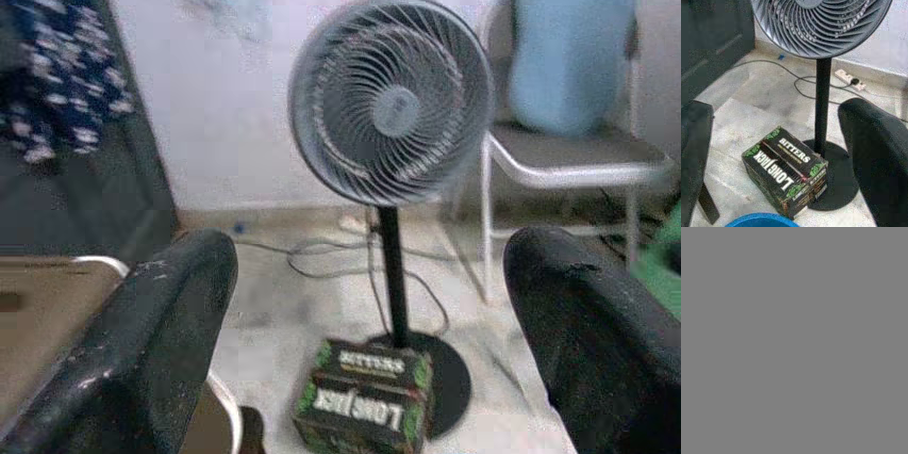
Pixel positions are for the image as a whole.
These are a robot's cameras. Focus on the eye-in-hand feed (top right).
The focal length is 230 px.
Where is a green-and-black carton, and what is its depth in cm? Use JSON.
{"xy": [786, 168], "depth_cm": 71.3}
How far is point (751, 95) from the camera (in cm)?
118.2
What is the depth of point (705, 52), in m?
1.152
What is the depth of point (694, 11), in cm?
103.4
